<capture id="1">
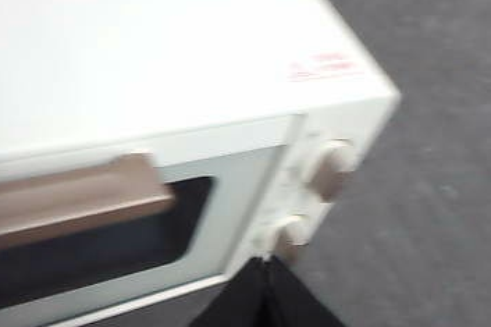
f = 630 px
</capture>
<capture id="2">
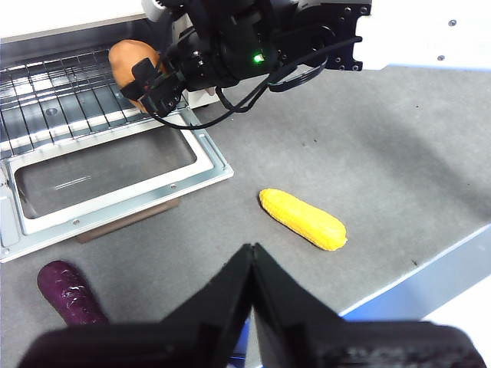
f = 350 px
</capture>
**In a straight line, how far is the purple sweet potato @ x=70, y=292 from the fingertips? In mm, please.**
roughly 331 mm

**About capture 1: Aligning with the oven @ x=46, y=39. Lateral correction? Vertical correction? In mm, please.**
101 mm to the left; 16 mm up

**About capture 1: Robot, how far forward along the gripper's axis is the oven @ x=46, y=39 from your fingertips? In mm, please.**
roughly 186 mm

